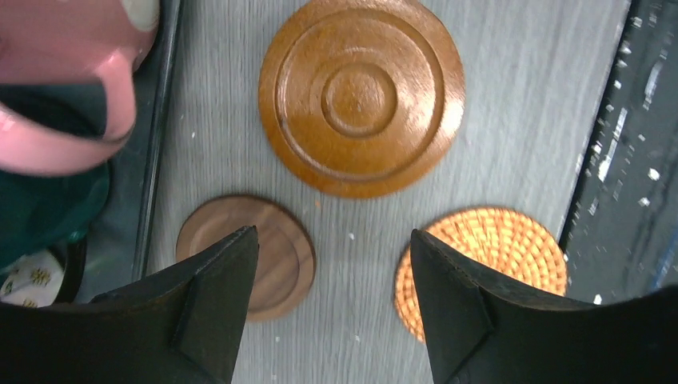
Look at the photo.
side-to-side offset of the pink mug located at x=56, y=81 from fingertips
About 4.7 inches left.
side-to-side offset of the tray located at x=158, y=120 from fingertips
About 3.5 inches left.
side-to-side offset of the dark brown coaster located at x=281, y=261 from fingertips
About 1.3 inches left.
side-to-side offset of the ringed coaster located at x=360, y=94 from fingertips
About 0.6 inches right.
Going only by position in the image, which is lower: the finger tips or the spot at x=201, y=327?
In the image, the spot at x=201, y=327 appears lower than the finger tips.
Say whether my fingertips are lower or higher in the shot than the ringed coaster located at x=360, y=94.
In the shot, the fingertips appear lower than the ringed coaster located at x=360, y=94.
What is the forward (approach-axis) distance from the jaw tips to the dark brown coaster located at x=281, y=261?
Approximately 1.0 inches.
